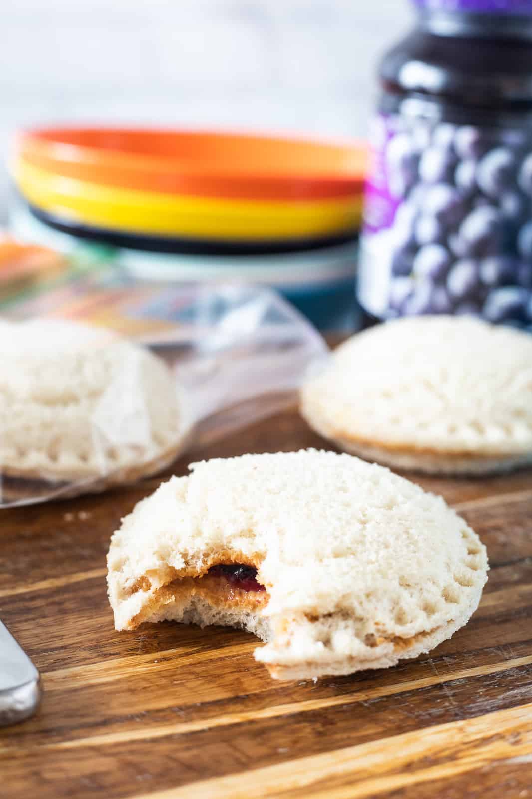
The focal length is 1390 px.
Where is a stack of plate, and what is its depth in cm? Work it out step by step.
Position in the image: (201, 204)
Opposite edges: (12, 171), (357, 231)
Size in pixels = √((357 - 12)² + (231 - 171)²) = 350 px
True size ≈ 18.5 cm
Distance = focal length × true size / size in pixels = 1390 × 18.5 / 350 = 73.5 cm
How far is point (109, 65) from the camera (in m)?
0.89
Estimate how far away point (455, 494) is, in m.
0.59
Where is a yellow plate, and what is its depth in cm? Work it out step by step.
Position in the image: (183, 210)
Opposite edges: (21, 191), (356, 227)
Size in pixels = √((356 - 21)² + (227 - 191)²) = 337 px
True size ≈ 17.6 cm
Distance = focal length × true size / size in pixels = 1390 × 17.6 / 337 = 72.6 cm
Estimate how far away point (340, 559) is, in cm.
48.6
